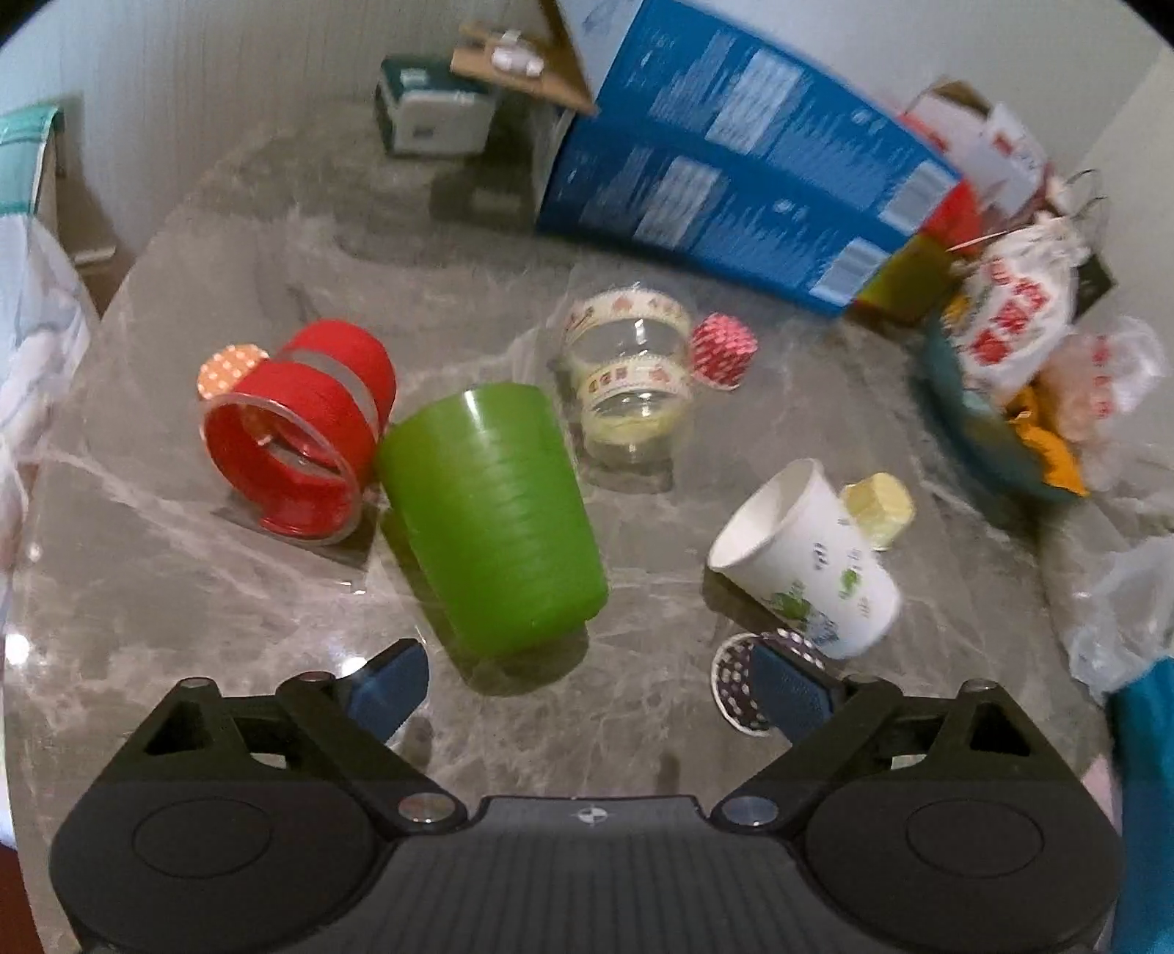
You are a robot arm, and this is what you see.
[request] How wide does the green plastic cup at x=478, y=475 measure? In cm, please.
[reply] 6.3 cm
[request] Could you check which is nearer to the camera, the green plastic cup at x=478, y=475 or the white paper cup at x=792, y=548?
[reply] The green plastic cup
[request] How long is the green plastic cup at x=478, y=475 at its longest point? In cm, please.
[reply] 8.9 cm
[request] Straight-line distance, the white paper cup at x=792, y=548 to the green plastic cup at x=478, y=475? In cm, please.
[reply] 13.4 cm
